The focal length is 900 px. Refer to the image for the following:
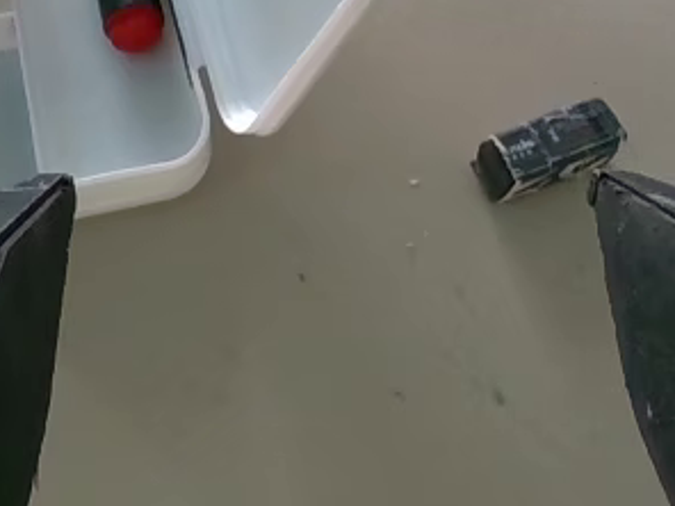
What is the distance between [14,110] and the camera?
255mm

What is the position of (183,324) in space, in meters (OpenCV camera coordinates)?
(-0.041, 0.019, 0.239)

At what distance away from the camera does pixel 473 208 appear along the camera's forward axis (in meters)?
0.266

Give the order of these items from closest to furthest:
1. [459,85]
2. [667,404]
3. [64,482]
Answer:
[667,404] → [64,482] → [459,85]

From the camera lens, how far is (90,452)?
0.726 feet

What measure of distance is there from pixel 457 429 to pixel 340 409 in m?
0.030

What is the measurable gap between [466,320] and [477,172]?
4.7cm

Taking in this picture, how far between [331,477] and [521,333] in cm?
6.5

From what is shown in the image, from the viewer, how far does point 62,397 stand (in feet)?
0.740

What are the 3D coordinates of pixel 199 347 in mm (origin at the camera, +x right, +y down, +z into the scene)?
(-36, 24, 236)

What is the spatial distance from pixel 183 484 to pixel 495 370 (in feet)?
0.283

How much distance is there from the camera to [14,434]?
0.096m

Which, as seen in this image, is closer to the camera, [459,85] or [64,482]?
[64,482]

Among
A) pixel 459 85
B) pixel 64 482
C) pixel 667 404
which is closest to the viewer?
pixel 667 404

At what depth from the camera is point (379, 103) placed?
0.277 meters

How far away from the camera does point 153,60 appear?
0.871 ft

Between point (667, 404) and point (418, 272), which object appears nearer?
point (667, 404)

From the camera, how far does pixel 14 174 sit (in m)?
0.246

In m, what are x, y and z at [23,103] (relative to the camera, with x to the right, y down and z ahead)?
(-0.093, -0.044, 0.256)

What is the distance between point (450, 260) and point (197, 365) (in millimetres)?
77

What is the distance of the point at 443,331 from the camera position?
0.248 m

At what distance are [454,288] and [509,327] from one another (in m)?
0.018
